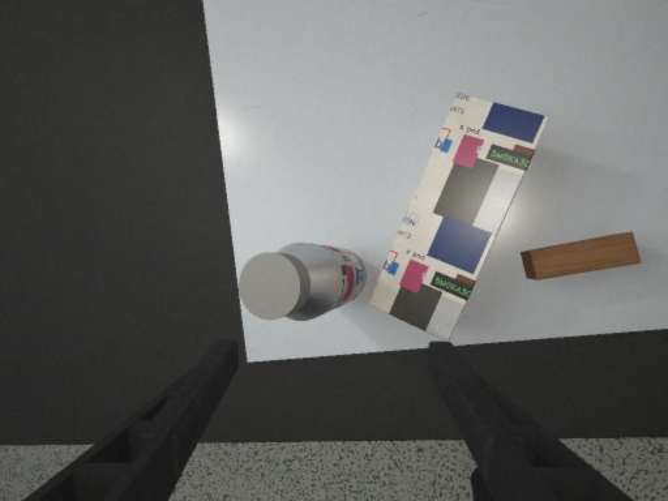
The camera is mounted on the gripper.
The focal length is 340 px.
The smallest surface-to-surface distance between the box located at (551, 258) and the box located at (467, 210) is 2.3 cm.
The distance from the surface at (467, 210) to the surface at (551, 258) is 6.0 cm.
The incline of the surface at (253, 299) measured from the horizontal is 0 degrees.
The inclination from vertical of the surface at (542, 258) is 90 degrees.
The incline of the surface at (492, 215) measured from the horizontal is 0 degrees.
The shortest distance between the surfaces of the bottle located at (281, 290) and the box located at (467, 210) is 1.3 cm.
